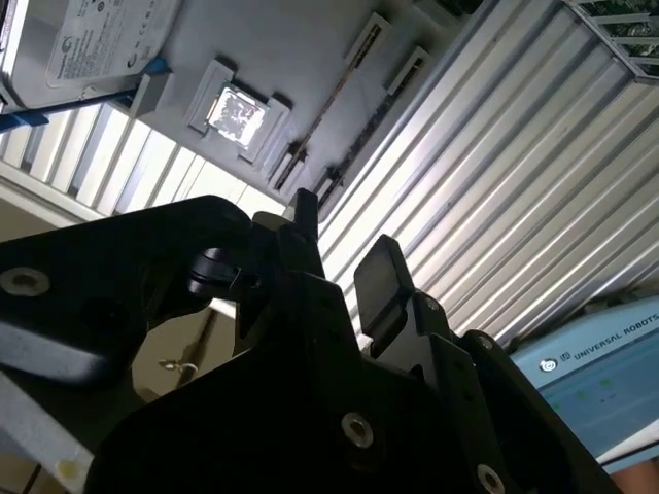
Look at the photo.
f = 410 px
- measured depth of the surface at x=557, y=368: 39.3 centimeters
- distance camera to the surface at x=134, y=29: 23.3 centimeters
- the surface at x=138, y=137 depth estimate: 32.7 centimeters
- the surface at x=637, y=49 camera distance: 26.7 centimeters
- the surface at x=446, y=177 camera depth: 34.0 centimeters
